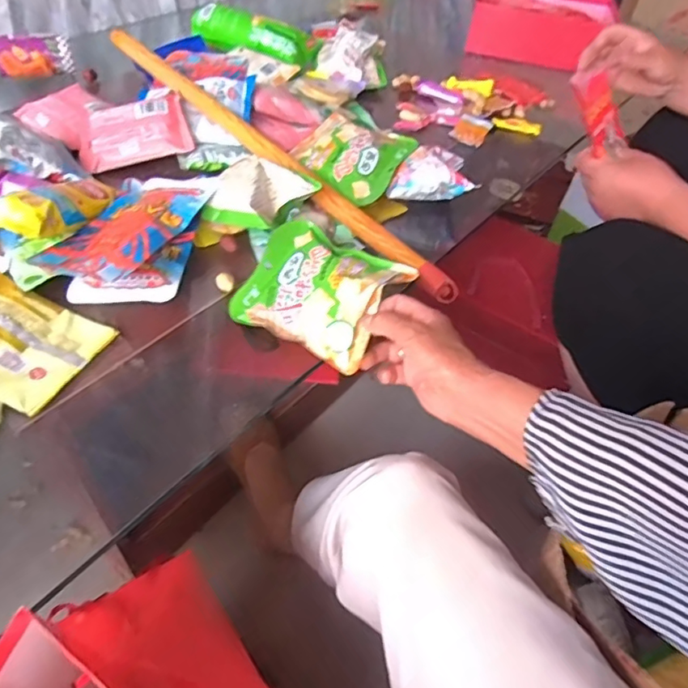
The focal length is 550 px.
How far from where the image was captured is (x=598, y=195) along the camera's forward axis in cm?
69.6

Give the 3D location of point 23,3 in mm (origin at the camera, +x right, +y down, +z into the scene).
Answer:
(-494, -525, 849)

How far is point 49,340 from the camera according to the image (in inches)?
19.23

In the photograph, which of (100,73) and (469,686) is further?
(100,73)

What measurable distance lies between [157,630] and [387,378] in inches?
13.92

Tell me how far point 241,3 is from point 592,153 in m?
0.86

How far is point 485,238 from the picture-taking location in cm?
93.9

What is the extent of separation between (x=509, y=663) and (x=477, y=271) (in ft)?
2.09

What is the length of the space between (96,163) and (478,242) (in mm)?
591

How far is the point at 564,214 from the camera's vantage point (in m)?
1.25

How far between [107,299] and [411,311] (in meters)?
0.28

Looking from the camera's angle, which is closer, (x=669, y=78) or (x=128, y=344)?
(x=128, y=344)

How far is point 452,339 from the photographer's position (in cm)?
44.0

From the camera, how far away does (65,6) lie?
0.90 meters

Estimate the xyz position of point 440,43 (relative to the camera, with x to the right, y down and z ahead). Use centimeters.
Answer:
(30.7, -95.5, 175.0)

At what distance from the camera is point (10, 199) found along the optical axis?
1.652ft

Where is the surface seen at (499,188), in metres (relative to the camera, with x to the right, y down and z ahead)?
(0.390, -0.392, 1.386)

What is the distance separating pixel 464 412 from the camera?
1.390ft

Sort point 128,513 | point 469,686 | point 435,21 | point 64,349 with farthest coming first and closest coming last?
1. point 435,21
2. point 128,513
3. point 64,349
4. point 469,686

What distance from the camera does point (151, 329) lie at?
526 millimetres

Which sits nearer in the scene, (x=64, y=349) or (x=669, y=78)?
(x=64, y=349)

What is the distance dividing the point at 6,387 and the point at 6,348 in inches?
1.57

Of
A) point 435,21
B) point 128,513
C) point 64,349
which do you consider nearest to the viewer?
point 64,349
